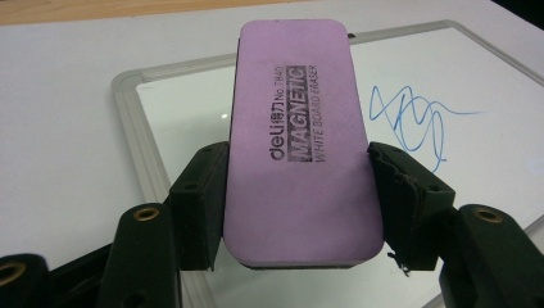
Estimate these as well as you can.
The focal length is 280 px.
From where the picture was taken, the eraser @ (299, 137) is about 9.3 cm away.
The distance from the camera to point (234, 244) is 8.0 cm.
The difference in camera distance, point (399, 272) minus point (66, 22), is -10.8 cm.
